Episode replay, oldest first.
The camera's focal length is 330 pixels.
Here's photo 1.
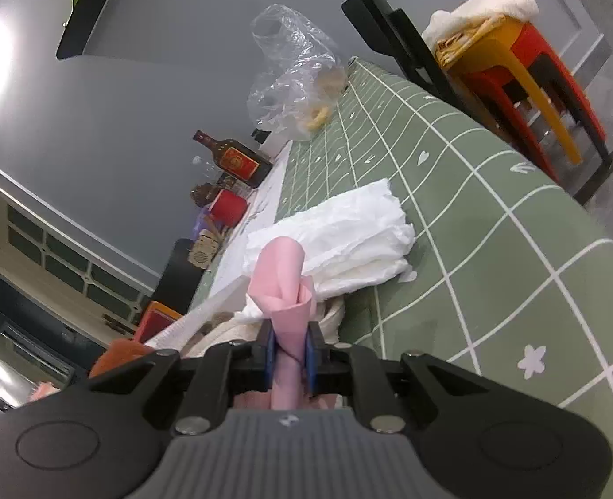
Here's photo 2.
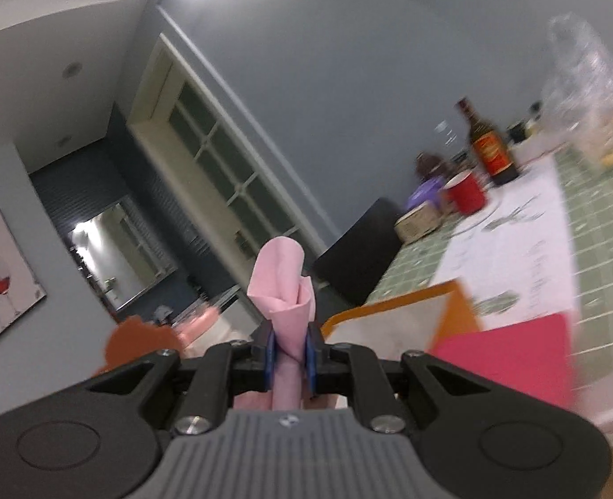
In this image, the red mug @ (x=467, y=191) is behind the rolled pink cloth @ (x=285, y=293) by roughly 24 inches.
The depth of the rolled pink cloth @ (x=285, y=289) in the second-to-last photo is 5 inches.
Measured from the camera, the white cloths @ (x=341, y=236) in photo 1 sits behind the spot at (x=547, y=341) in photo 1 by 5 inches.
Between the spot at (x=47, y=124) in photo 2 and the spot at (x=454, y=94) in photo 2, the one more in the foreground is the spot at (x=454, y=94) in photo 2.
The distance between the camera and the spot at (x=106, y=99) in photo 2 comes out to 69 inches.
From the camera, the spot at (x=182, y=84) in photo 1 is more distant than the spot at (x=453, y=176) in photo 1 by 29 inches.
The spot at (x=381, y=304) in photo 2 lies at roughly 16 inches from the camera.
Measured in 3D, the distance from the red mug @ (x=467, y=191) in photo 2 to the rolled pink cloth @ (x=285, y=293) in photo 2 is 29 inches.
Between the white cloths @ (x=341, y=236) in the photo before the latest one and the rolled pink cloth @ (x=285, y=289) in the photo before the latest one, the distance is 3 inches.
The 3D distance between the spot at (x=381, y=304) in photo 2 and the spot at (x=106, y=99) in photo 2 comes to 88 inches.
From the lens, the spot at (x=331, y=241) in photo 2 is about 57 inches away.
